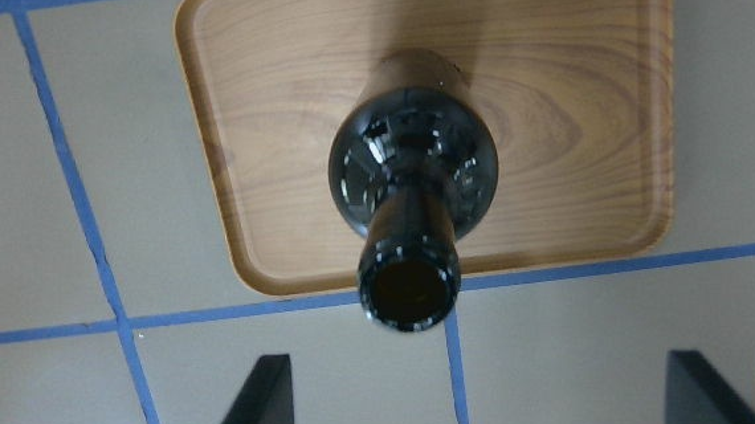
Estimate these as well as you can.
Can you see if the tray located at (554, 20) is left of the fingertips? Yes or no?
no
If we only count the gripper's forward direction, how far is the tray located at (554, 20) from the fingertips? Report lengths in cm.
26.0 centimeters or so.
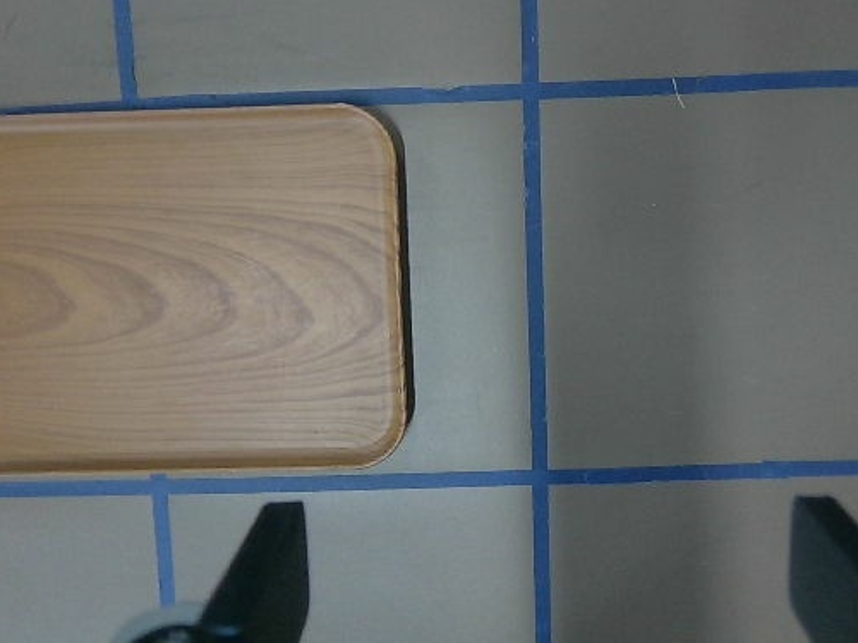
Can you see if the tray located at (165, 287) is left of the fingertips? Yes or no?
yes
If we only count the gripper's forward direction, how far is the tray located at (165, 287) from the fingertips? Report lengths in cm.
33.5 centimeters or so.
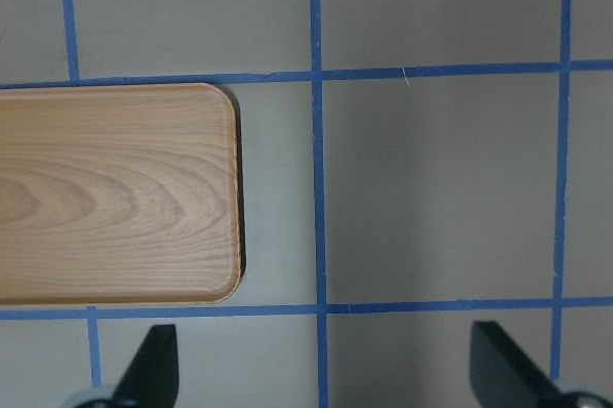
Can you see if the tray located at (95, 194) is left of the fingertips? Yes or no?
yes
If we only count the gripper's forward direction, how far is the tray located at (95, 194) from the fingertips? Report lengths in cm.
33.7 centimeters or so.
